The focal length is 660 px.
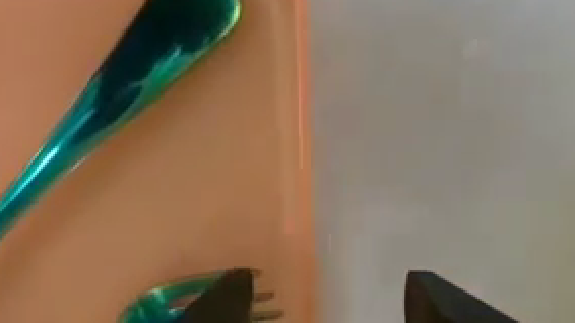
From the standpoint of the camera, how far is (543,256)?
16.7 cm

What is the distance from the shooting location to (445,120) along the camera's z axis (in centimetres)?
16.1

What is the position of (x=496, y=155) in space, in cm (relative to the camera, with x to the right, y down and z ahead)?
(5.1, -0.1, 16.2)

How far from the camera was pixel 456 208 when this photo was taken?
16.6 cm

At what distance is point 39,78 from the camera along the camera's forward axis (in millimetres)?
164

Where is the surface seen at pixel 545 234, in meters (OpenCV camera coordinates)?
(0.064, 0.018, 0.165)

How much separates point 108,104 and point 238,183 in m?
0.037

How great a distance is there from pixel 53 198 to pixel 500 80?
116mm

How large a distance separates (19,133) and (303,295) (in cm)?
8.5

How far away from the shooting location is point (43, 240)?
0.566 ft

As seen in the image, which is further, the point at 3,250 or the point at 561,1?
the point at 3,250

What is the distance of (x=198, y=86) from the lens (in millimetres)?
162

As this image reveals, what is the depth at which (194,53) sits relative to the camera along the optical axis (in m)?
0.154

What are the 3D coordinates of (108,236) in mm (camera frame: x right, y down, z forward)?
(-47, 20, 172)

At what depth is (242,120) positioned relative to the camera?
164 millimetres

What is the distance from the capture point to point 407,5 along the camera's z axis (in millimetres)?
156

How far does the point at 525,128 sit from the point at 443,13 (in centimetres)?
3.4

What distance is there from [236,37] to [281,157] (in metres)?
0.031

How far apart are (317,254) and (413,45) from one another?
5.7 centimetres
